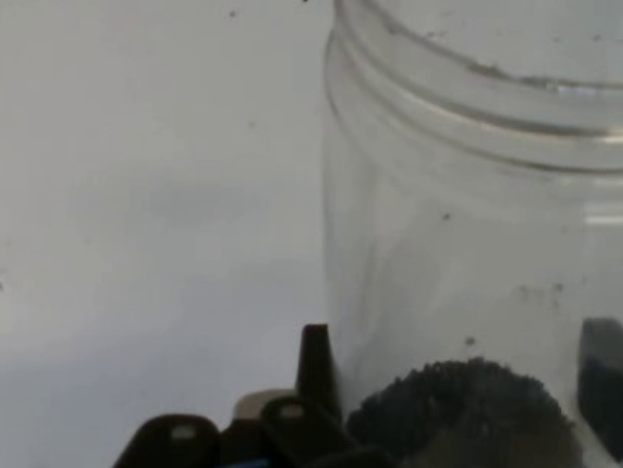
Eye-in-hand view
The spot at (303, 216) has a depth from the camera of 0.339 m.
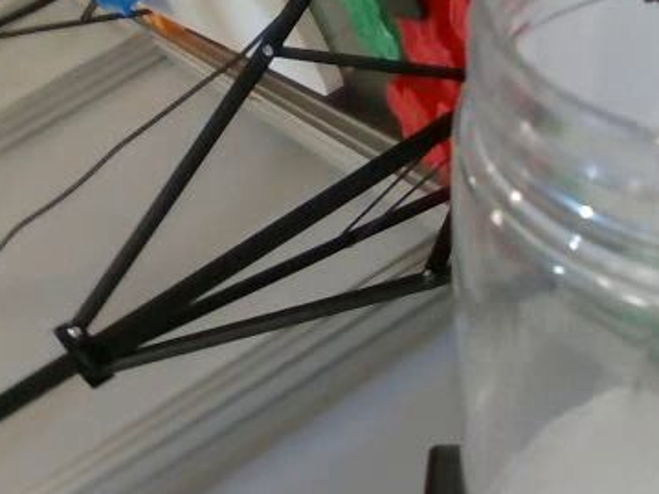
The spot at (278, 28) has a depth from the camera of 0.984 m.
